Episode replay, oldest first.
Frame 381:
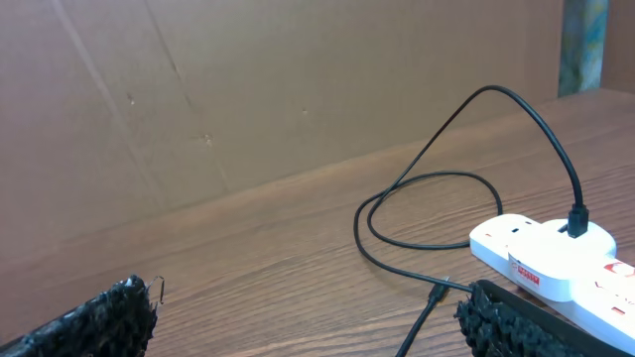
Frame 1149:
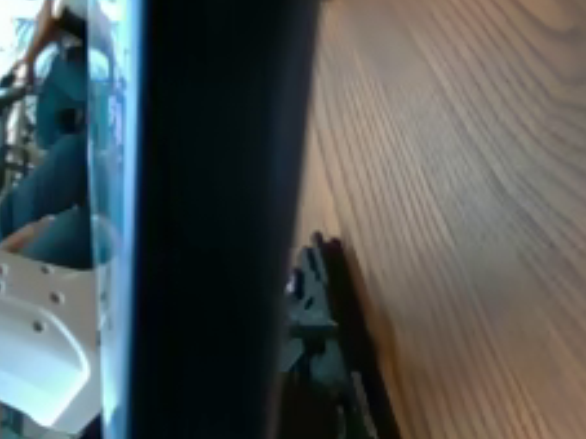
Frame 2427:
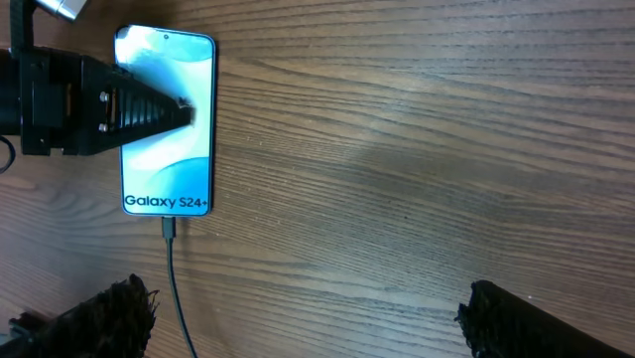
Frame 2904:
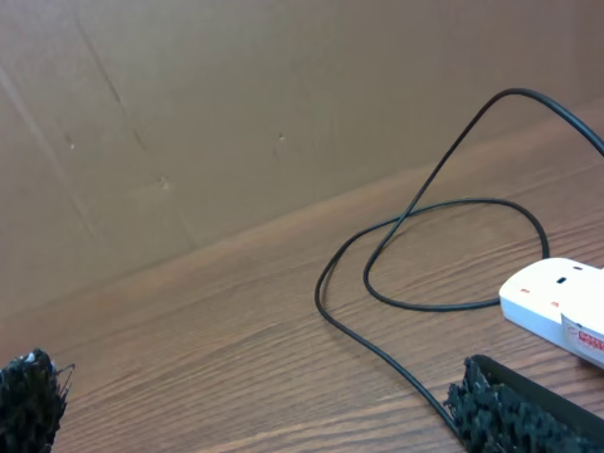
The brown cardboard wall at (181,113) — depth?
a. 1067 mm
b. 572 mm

b

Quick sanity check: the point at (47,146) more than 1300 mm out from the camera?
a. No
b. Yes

a

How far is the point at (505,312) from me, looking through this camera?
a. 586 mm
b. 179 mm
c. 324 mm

c

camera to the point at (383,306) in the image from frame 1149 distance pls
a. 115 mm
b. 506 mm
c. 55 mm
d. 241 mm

b

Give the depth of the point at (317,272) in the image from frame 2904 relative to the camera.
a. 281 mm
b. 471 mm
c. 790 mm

b

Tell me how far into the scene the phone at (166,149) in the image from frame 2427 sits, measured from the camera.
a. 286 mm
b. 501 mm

a

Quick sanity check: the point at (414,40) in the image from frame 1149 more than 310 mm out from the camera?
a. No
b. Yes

b

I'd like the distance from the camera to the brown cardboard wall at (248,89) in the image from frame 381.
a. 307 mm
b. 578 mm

b

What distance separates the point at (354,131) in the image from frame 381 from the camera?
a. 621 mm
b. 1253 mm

a

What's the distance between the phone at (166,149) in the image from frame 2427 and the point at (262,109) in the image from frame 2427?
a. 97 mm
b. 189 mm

a

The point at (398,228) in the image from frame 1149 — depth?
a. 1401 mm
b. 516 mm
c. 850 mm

b

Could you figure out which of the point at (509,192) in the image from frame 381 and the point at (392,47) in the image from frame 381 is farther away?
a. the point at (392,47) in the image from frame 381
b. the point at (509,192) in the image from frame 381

a

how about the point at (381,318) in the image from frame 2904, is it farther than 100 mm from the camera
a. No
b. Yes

b

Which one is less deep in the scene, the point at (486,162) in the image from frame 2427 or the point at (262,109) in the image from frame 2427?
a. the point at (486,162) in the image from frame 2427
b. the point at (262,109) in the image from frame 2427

a

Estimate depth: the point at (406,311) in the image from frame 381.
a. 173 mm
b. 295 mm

b

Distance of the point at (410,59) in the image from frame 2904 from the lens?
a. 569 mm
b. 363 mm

a

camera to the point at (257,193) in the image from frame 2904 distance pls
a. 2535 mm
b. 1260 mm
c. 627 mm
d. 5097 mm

c

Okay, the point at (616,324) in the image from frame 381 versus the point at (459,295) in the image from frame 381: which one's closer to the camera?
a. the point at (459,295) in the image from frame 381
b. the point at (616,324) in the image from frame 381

b

